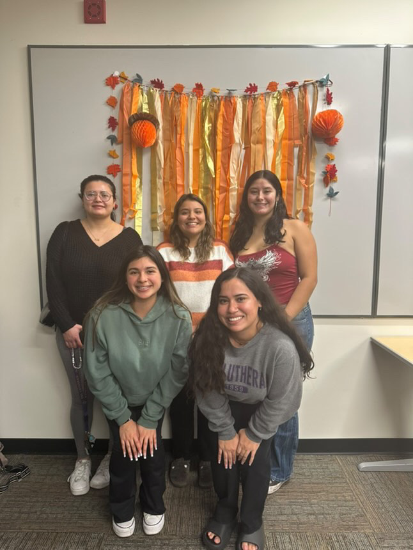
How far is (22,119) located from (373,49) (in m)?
1.92

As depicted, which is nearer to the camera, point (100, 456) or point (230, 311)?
point (230, 311)

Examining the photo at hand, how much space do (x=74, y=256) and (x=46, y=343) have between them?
634 mm

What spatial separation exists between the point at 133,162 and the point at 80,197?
350 mm

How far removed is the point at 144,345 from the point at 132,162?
1.02 m

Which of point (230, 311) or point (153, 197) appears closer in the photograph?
point (230, 311)

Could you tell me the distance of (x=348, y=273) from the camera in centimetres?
216

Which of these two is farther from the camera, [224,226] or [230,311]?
[224,226]

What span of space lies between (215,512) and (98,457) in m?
0.90

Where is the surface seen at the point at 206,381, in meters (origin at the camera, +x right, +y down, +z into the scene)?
(0.00, 0.43, 1.54)

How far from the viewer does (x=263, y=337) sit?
1524mm

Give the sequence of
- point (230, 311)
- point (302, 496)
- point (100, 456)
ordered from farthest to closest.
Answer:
point (100, 456) > point (302, 496) > point (230, 311)

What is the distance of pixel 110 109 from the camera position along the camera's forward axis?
6.74ft

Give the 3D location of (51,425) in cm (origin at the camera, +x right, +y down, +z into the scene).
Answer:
(-94, 91, 230)

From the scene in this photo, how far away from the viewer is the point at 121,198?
6.89 feet

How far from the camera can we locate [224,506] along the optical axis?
1651 mm

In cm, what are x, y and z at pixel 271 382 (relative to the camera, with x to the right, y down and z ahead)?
(26, 43, 152)

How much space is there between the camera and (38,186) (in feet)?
6.88

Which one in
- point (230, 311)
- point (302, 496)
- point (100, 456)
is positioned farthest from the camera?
point (100, 456)

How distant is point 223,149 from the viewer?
207 centimetres

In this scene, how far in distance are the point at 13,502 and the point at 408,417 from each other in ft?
7.31

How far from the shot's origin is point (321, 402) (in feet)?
7.45

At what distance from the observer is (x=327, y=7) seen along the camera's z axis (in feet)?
6.60
